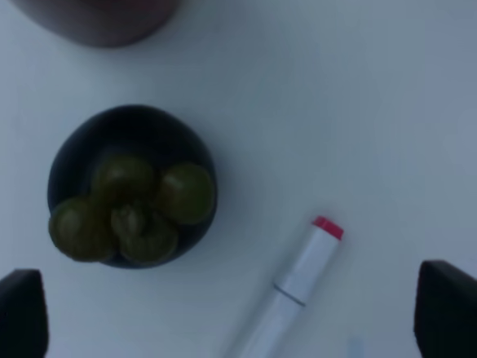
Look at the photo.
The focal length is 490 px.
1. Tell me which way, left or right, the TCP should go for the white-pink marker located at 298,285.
right
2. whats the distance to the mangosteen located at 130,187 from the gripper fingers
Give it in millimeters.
66 mm
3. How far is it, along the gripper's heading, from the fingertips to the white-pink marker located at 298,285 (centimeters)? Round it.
10 cm
